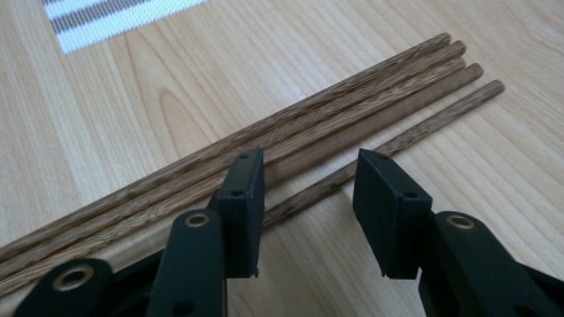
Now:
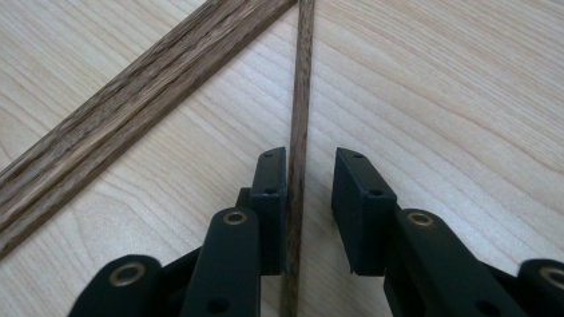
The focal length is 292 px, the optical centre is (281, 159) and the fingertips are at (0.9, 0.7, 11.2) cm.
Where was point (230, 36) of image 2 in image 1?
[411, 98]
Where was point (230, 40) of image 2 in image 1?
[411, 102]
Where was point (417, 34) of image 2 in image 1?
out of view
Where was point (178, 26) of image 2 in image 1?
[361, 73]
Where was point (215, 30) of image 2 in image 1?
[397, 88]
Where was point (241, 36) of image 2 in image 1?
[422, 101]
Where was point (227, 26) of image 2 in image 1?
[409, 87]
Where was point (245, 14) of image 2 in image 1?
[428, 80]
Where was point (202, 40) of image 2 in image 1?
[382, 94]
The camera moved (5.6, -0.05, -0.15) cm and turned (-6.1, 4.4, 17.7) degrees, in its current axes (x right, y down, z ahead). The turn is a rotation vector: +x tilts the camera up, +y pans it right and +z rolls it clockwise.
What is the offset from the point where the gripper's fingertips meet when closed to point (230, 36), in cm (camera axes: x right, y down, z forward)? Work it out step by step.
In image 1: (411, 98)
Lens distortion: small
Without the rotation = (411, 98) rotated by (6.1, -4.4, -17.7) degrees = (360, 33)
Disparity in x = 360 - 230 = 130 px
Pixels from centre = 360 - 281 = 79 px
Depth = (focal length * move right - pixels from centre * move ahead) / disparity = (292 * 5.6 - 79 * (-0.15)) / 130 = (1635.2 - (-11.85)) / 130 = 1647.05 / 130 = 12.7 cm
Right of the camera = (x - centre x) * depth / focal length = (230 - 281) * 12.7 / 292 = -2.2 cm
Down from the camera = (y - centre y) * depth / focal length = (36 - 159) * 12.7 / 292 = -5.3 cm
Offset = (right, down, depth) - fingertips = (-2.2, -5.3, 12.7) - (0.9, 0.7, 11.2) = (-3.1, -6.0, 1.5) cm
Is that point where the fingertips would close? no
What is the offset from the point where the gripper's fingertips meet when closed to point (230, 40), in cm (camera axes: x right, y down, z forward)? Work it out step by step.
In image 1: (411, 102)
Lens distortion: small
Without the rotation = (411, 102) rotated by (6.1, -4.4, -17.7) degrees = (361, 37)
Disparity in x = 361 - 230 = 131 px
Pixels from centre = 361 - 281 = 80 px
Depth = (focal length * move right - pixels from centre * move ahead) / disparity = (292 * 5.6 - 80 * (-0.15)) / 131 = (1635.2 - (-12)) / 131 = 1647.2 / 131 = 12.6 cm
Right of the camera = (x - centre x) * depth / focal length = (230 - 281) * 12.6 / 292 = -2.2 cm
Down from the camera = (y - centre y) * depth / focal length = (40 - 159) * 12.6 / 292 = -5.1 cm
Offset = (right, down, depth) - fingertips = (-2.2, -5.1, 12.6) - (0.9, 0.7, 11.2) = (-3.1, -5.8, 1.4) cm
Is that point where the fingertips would close? no
